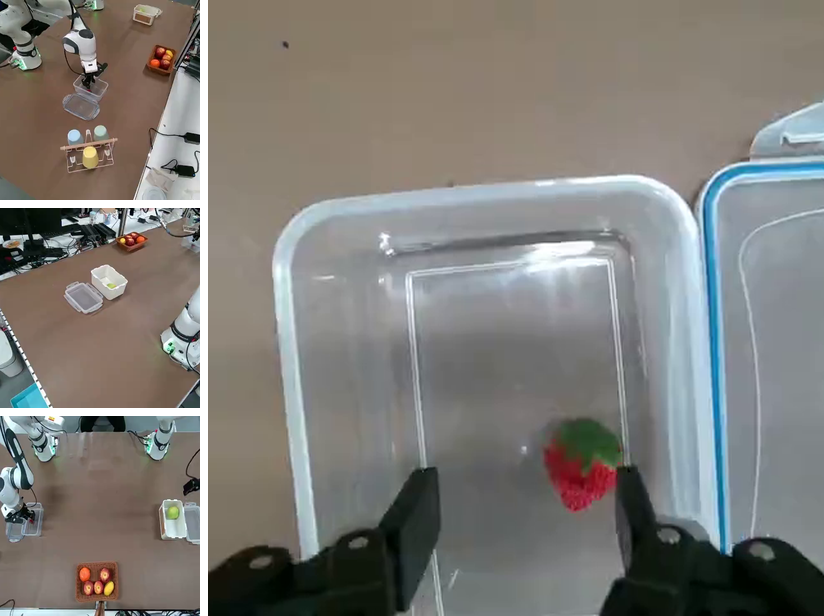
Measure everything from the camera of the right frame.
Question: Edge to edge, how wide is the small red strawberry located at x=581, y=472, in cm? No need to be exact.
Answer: Approximately 3 cm.

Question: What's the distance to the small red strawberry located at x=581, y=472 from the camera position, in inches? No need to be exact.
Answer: Approximately 8 in.

